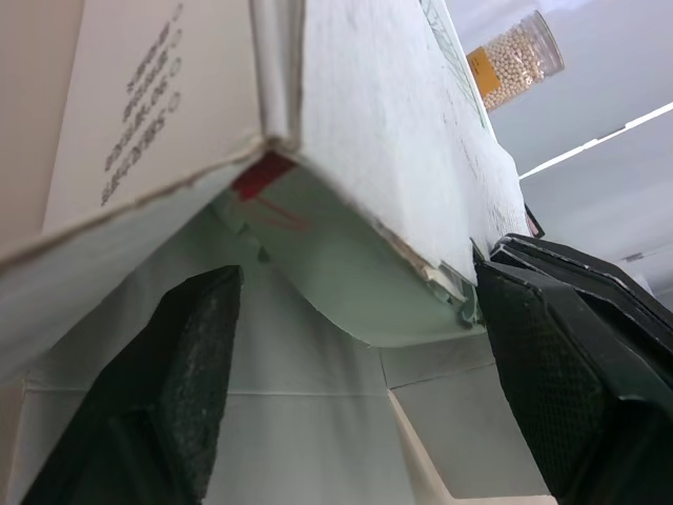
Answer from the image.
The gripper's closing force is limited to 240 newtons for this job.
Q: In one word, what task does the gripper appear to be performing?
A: Packing
Q: Can you measure the spot seen at <338, 263> to the point at <353, 468>?
A: 10.8 centimetres
Q: How much further from the camera does the point at <353, 468> appear to be than the point at <466, 311>?
A: 6.8 centimetres
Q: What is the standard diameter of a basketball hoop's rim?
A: A standard basketball hoop's rim is 18 inches, or about 46 centimetres, in diameter.
Q: I want to know how far the point at <416, 478> is from the camera.
A: 19.6 centimetres
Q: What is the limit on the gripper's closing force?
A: The gripper's closing force is limited to 240 newtons.
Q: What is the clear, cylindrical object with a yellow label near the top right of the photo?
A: A container of small pale beads or pellets
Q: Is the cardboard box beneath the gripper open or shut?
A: Open
Q: whether the point at <293, 53> is farther from the viewer than the spot seen at <338, 263>
Write 1 for yes and 0 for no.
A: 0
